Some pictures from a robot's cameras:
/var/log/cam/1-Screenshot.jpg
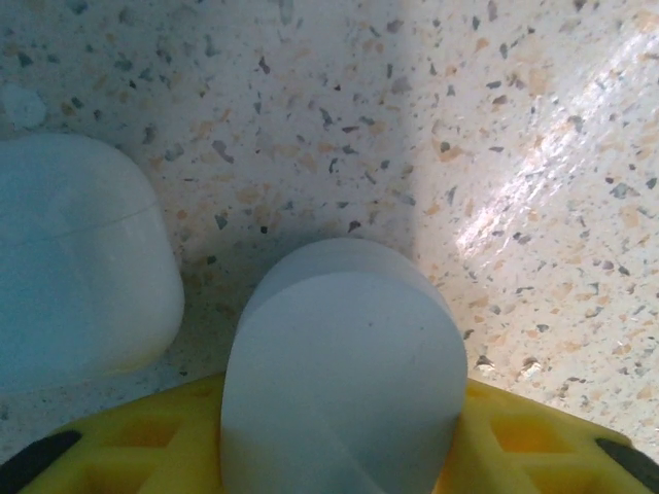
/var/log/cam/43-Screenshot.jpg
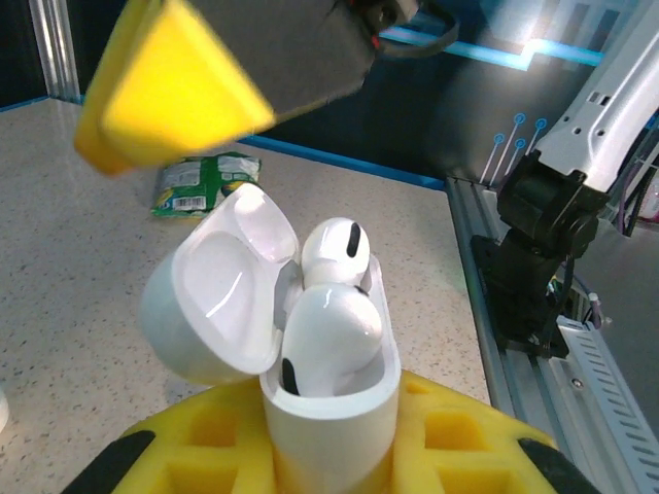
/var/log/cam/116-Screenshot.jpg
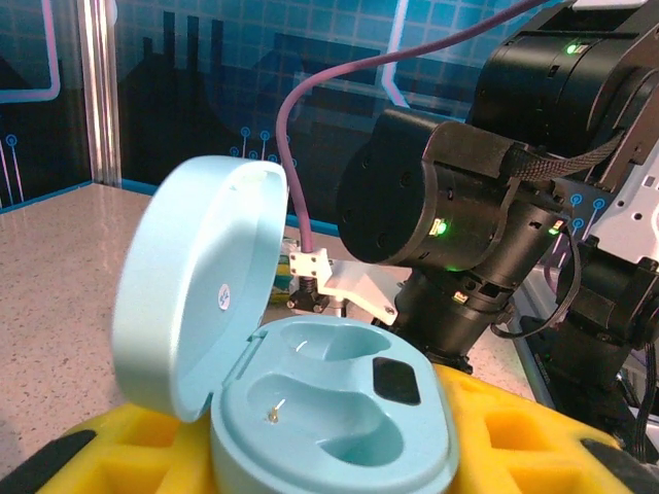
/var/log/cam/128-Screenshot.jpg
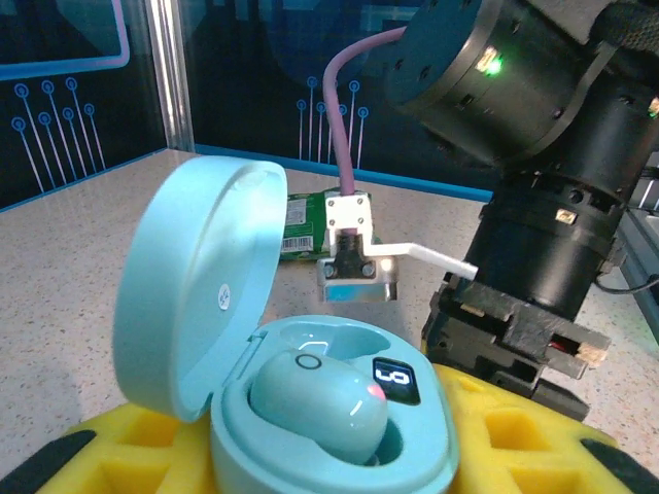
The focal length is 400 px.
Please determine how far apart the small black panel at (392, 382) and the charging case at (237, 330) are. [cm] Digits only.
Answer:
3.5
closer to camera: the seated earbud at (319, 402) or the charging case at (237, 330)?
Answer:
seated earbud
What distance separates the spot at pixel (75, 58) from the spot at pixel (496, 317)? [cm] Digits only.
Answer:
67.6
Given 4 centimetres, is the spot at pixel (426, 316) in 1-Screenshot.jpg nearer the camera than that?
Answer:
no
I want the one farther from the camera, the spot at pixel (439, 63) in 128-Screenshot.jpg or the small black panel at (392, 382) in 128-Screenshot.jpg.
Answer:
spot at pixel (439, 63) in 128-Screenshot.jpg
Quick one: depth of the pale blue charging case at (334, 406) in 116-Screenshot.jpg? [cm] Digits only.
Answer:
6.5
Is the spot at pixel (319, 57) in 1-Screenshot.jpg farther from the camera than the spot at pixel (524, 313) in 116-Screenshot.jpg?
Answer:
no
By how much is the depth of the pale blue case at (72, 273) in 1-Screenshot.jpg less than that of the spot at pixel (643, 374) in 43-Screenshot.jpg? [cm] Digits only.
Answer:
32.5
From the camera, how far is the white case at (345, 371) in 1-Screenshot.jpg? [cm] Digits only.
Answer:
6.3
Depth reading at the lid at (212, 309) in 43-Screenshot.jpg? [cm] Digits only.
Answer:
5.4
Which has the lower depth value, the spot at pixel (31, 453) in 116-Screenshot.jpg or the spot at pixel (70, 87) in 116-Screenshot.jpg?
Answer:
spot at pixel (31, 453) in 116-Screenshot.jpg
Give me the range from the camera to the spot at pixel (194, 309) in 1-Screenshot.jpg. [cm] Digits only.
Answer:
8.7
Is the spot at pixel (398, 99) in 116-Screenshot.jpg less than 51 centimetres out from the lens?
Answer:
no
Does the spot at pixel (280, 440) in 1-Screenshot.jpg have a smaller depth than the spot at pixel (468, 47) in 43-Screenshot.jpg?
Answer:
yes
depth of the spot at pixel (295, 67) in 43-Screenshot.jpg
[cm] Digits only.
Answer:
10.3
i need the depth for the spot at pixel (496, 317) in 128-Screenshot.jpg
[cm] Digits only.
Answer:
15.2
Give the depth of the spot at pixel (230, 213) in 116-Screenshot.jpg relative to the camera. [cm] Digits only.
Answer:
8.0
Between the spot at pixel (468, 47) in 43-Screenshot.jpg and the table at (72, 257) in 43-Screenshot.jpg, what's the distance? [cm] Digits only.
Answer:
60.5
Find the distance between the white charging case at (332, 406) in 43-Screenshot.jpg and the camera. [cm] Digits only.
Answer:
5.3
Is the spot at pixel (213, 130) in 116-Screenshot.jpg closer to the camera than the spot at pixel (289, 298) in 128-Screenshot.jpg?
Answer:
no
